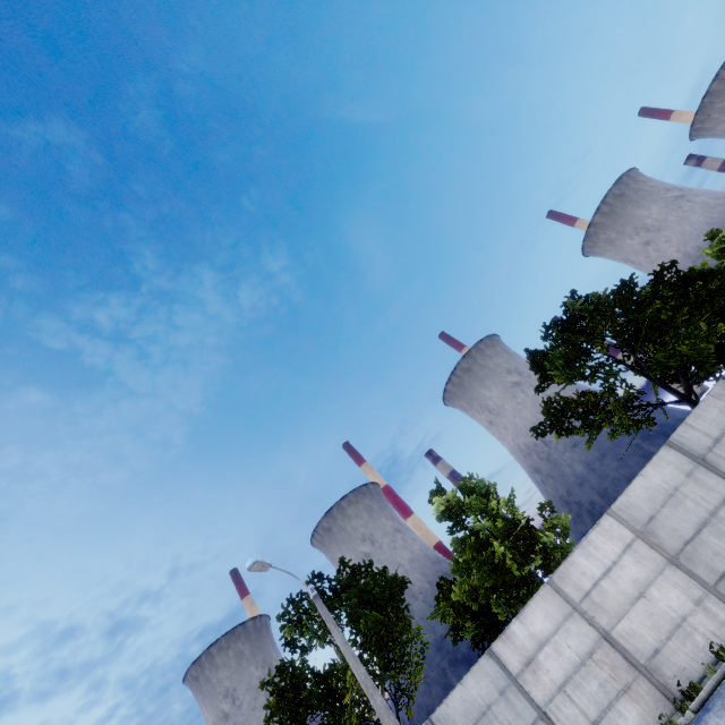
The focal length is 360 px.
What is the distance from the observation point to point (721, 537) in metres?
10.2

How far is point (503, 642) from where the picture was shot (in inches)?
448

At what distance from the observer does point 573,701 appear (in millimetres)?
10219

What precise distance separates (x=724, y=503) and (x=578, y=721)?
7389 mm

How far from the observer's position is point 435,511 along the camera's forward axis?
51.2 ft

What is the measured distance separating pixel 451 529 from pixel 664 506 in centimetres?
734

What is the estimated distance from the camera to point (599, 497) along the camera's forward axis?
68500 millimetres

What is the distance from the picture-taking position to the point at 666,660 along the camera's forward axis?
9773 millimetres

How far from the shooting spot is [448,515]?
15391 mm

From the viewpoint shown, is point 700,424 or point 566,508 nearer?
point 700,424

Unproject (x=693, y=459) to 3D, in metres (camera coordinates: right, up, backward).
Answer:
(10.15, -2.97, -11.11)

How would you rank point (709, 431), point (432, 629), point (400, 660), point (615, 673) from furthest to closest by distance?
point (432, 629), point (400, 660), point (709, 431), point (615, 673)

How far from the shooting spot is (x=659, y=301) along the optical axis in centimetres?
1447

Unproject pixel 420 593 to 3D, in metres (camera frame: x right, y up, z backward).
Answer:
(12.62, -49.88, -78.44)

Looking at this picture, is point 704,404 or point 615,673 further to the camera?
point 704,404

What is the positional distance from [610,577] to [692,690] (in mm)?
2765

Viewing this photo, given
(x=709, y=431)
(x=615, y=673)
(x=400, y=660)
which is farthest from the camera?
(x=400, y=660)

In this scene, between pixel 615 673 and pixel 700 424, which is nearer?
pixel 615 673

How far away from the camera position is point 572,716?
10117mm

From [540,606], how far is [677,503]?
5198 millimetres

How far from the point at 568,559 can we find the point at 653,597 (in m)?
2.17

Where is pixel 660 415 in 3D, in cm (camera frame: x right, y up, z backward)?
(5867, -1035, -7125)

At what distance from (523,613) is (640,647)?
297 cm
